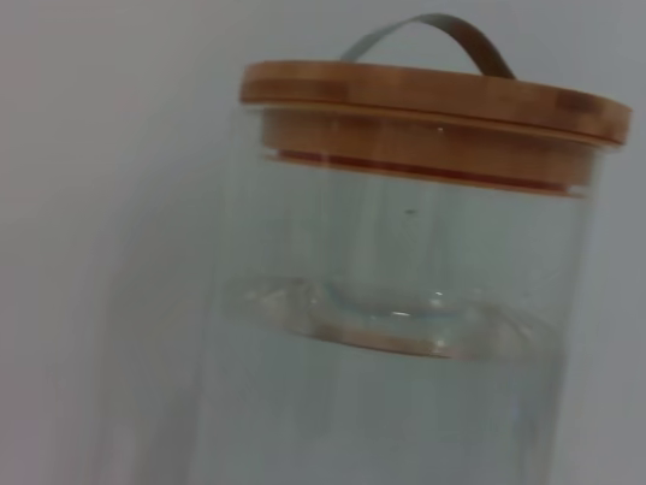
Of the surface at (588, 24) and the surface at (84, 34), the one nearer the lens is the surface at (84, 34).
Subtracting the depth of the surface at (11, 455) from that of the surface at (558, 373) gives 12.3 centimeters.
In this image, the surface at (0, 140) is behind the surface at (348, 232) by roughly 9.3 centimeters.
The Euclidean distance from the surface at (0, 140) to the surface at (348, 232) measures 19.9 centimeters.
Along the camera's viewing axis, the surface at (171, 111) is 38.4 centimeters out.
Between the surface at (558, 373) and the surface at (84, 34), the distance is 37.7 centimeters.
